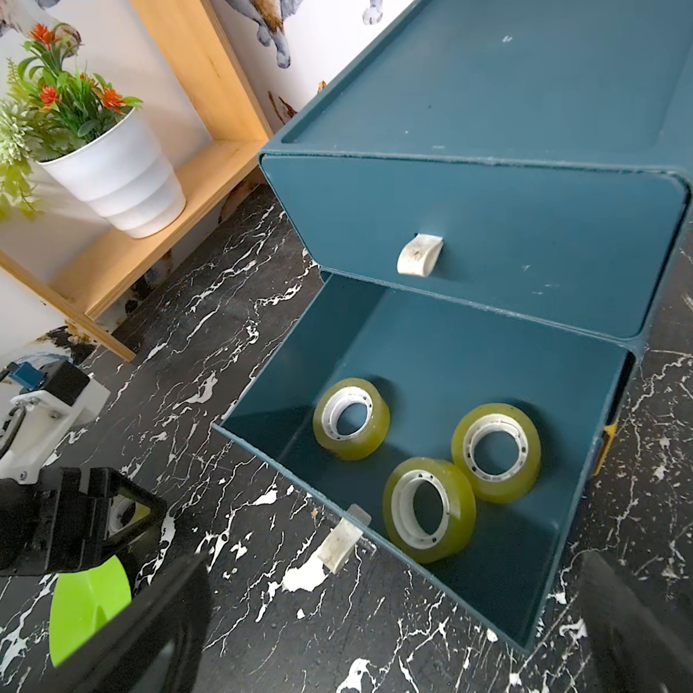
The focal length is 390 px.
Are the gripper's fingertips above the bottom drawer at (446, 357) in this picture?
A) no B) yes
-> A)
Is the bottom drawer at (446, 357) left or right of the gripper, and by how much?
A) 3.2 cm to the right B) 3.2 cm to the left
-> A)
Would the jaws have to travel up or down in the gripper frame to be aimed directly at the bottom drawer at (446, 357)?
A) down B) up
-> A)
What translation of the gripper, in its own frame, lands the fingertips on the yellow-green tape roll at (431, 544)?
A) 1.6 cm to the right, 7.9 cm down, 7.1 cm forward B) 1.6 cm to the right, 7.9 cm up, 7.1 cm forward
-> A)
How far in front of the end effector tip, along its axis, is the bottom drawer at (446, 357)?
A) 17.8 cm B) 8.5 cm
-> A)
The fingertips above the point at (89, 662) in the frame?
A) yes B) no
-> A)
